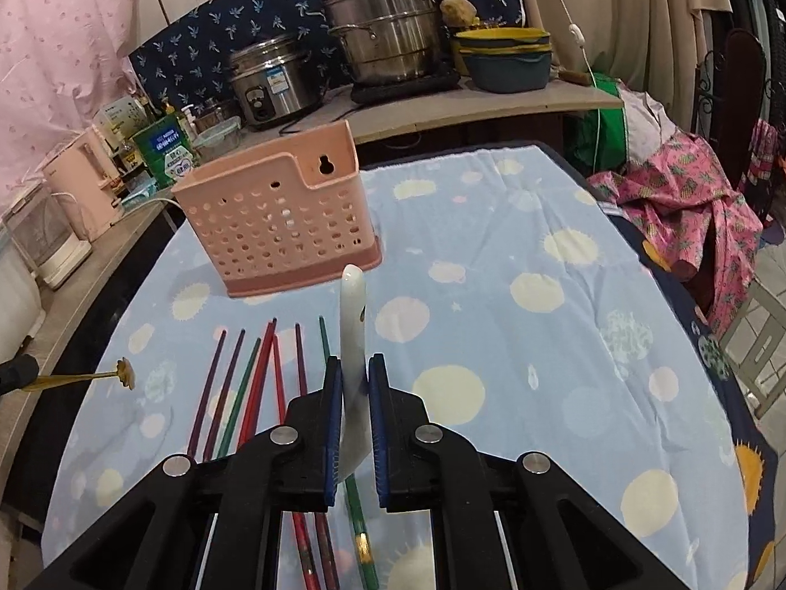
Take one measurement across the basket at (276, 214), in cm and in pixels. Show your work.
Physical size: about 15.9 cm
Opposite edges: (257, 145), (296, 287)
Size in the image = sqrt((296 - 257)^2 + (287 - 145)^2) = 147 px
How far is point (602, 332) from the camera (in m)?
0.23
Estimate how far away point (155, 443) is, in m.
0.26
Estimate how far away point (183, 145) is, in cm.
74.2
